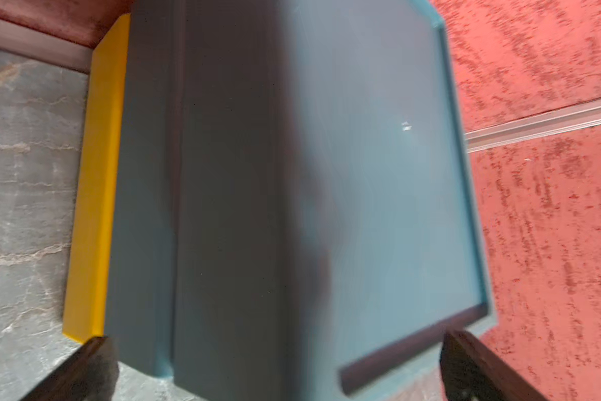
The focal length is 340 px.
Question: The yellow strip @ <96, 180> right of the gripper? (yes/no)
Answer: No.

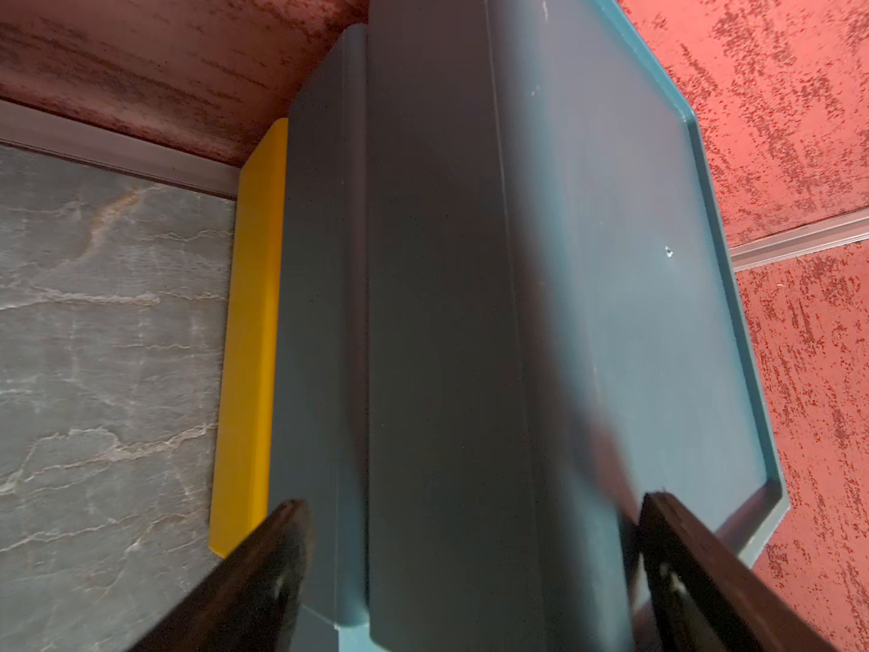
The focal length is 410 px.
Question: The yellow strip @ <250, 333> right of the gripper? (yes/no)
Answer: No.

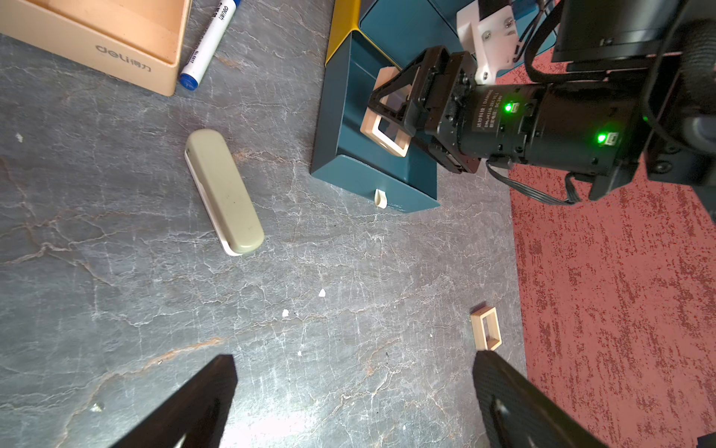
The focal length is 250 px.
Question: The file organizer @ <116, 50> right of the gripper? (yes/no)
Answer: No.

